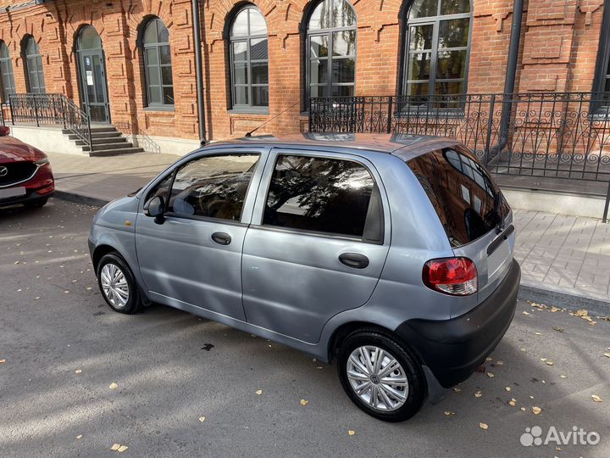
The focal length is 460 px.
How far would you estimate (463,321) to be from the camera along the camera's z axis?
2625 mm

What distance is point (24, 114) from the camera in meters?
18.3

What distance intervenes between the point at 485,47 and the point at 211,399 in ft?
28.7

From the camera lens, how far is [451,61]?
988cm

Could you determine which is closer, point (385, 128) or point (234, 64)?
point (385, 128)

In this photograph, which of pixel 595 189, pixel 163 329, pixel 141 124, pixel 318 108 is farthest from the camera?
pixel 141 124

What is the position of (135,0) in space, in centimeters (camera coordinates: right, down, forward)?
(-531, -713, 1451)

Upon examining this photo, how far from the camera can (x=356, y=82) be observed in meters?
10.9

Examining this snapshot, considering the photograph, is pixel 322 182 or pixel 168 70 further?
pixel 168 70

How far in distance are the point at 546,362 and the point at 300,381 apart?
6.14 ft

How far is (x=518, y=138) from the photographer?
912 centimetres

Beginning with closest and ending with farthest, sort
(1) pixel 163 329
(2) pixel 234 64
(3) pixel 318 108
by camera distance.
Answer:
1. (1) pixel 163 329
2. (3) pixel 318 108
3. (2) pixel 234 64

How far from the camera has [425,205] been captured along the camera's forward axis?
2643mm

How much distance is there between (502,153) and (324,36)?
17.0 ft

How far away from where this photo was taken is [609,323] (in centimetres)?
416

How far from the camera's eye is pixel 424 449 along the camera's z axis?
265 cm

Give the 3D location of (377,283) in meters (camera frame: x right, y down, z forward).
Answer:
(0.42, 0.32, 2.71)

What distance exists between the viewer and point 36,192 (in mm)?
8055

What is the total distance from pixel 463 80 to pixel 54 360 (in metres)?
9.13

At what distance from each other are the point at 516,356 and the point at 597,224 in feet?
13.8

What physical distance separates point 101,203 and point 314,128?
4647 mm

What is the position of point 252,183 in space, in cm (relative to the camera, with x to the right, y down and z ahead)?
(-37, -32, 330)

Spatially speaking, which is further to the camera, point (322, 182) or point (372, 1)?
point (372, 1)
